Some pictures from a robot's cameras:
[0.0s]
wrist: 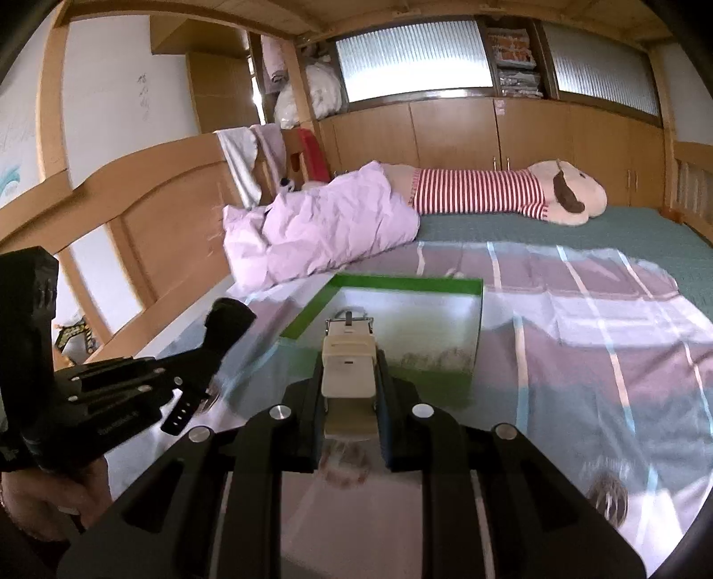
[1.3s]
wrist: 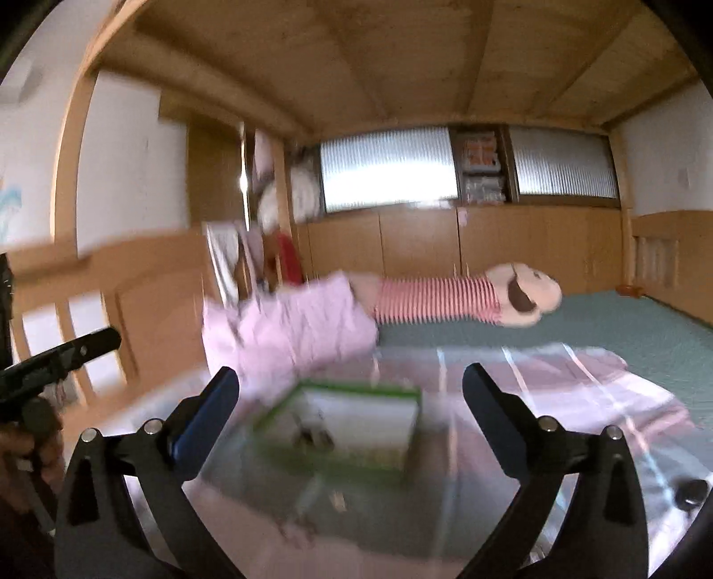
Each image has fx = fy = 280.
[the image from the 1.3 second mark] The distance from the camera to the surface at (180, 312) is 71 cm.
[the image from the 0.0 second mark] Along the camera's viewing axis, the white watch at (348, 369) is 10 cm out.
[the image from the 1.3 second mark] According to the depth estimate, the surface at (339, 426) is 50 cm from the camera.
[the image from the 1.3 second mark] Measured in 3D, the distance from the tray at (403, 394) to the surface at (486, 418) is 45 cm.
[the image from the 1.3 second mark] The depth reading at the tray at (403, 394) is 50 cm.
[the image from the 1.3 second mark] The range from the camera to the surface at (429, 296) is 110 cm.
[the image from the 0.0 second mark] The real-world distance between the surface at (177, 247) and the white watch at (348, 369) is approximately 68 cm.
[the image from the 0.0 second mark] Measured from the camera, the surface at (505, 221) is 81 cm away.
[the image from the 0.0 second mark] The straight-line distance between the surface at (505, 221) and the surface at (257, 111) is 263 cm.
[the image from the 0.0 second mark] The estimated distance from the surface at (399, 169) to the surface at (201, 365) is 104 cm.
